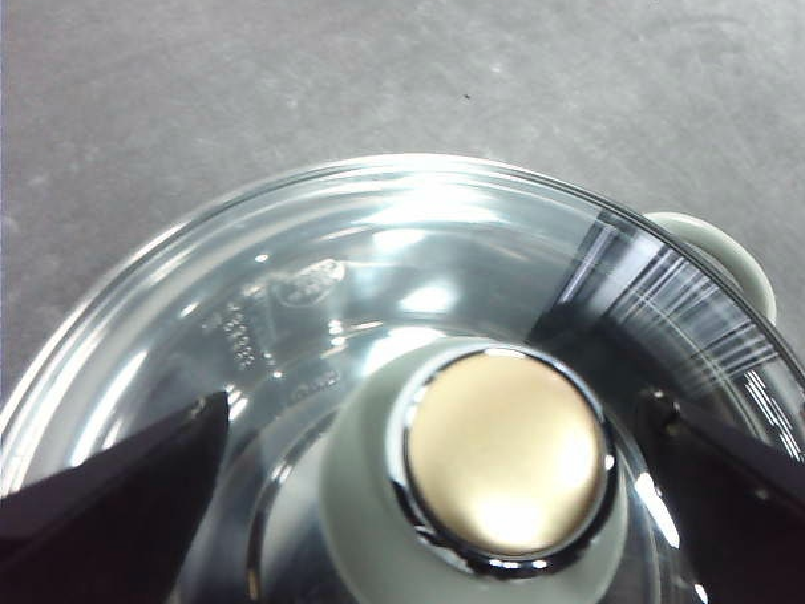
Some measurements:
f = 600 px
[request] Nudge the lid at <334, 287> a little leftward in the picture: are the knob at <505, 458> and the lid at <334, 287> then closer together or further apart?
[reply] Further apart
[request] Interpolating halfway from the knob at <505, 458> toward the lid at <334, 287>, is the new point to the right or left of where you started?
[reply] Left
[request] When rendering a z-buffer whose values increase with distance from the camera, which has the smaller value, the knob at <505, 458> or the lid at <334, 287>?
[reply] The knob
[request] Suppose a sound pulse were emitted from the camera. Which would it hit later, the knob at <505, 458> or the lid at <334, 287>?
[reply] The lid
